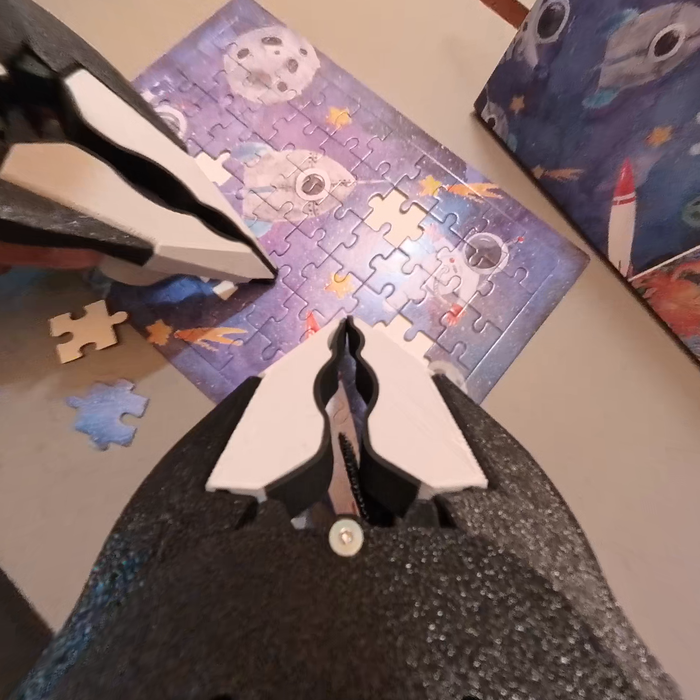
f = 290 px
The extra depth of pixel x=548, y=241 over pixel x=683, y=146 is 4.6cm.
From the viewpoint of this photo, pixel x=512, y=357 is 17.2cm away.
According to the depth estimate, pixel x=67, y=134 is 10.9cm from the camera.
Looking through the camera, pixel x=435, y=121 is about 19.7cm away.
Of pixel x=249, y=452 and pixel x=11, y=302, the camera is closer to pixel x=249, y=452.
